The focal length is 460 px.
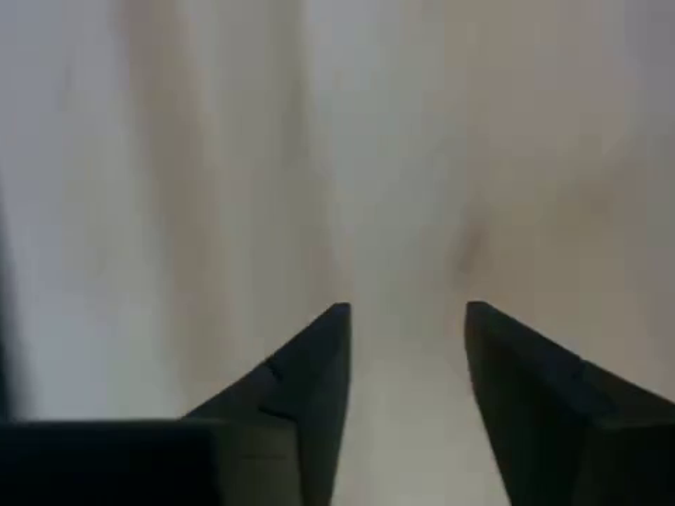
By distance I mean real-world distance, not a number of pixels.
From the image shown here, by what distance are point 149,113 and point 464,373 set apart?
146mm

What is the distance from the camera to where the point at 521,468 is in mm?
77

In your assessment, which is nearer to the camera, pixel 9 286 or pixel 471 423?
pixel 471 423

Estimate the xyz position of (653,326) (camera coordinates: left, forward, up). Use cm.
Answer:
(-9.4, 12.9, -2.2)

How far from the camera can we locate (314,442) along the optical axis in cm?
6.7

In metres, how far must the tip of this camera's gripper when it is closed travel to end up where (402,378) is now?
0.048

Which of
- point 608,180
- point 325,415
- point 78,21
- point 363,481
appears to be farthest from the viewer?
point 78,21

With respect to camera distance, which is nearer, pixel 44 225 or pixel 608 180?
pixel 608 180

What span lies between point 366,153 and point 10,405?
6.90 inches

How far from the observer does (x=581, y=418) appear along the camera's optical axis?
0.191 ft

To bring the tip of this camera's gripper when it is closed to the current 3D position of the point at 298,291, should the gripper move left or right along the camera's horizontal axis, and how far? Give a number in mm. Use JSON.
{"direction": "left", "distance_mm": 32}

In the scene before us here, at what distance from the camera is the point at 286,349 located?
81 mm

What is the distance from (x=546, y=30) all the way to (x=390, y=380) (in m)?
0.122

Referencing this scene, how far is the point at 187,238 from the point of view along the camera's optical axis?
17.2cm

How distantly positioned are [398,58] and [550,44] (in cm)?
4.8

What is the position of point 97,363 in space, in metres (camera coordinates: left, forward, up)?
(0.092, 0.183, -0.042)

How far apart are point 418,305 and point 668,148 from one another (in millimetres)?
89

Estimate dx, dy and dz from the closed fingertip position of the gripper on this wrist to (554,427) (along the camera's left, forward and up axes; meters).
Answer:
(-0.013, -0.043, -0.008)

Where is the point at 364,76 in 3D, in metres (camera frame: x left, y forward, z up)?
(-0.009, 0.153, 0.059)

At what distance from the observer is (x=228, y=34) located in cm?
16.7

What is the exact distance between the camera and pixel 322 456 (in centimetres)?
7.4

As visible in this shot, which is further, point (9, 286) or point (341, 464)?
point (9, 286)

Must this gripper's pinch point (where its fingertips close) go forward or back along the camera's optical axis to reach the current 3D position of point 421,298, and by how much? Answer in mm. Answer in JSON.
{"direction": "forward", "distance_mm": 40}

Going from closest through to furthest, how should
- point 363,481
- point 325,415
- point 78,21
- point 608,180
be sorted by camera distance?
point 325,415
point 608,180
point 363,481
point 78,21

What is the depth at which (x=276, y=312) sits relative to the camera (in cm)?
16.2

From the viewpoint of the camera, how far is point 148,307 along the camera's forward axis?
0.580 ft

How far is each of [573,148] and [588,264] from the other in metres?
0.036
